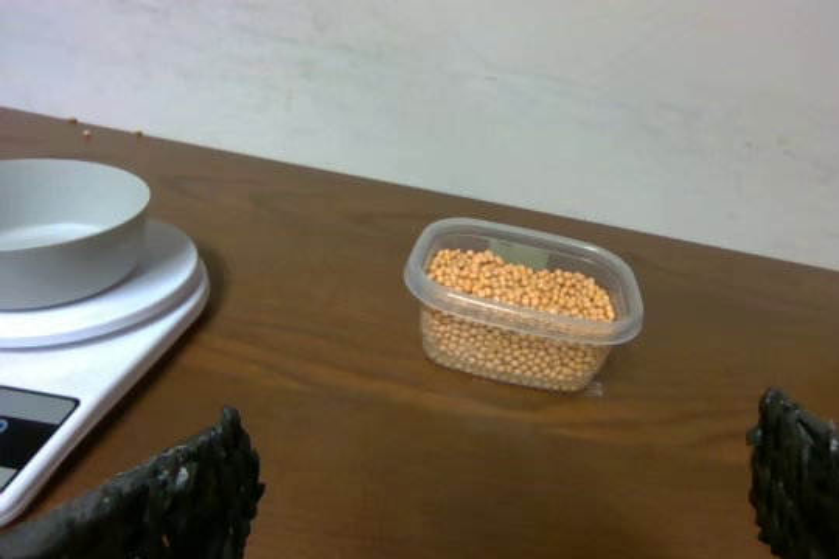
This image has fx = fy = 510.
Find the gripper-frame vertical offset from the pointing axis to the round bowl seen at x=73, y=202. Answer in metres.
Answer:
0.022 down
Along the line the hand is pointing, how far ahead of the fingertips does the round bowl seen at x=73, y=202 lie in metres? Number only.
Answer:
0.251
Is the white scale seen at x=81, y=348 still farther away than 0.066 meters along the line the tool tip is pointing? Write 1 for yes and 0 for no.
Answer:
1
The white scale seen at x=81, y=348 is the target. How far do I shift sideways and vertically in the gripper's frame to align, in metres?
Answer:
0.230 to the left / 0.081 down
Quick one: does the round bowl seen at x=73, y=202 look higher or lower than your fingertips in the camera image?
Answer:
higher
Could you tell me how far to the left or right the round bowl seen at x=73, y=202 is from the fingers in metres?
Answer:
0.283 to the left
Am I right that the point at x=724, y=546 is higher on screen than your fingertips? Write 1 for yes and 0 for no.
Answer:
0
